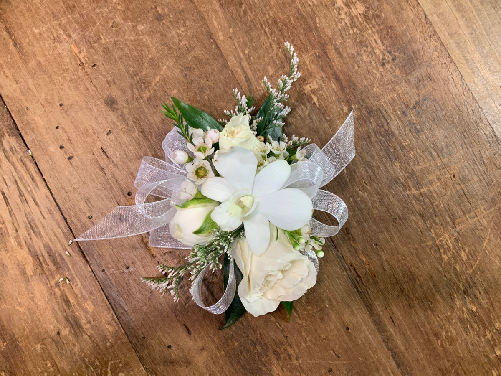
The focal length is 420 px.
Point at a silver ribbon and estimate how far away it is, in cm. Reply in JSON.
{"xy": [175, 173], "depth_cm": 27.9}
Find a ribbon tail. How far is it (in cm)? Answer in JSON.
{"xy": [131, 220], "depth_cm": 28.5}
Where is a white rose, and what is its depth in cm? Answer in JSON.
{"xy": [272, 274], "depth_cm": 24.0}
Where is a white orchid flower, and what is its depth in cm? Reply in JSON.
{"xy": [255, 197], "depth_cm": 23.6}
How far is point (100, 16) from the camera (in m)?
0.306
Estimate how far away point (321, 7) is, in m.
0.304
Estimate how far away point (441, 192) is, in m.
0.302
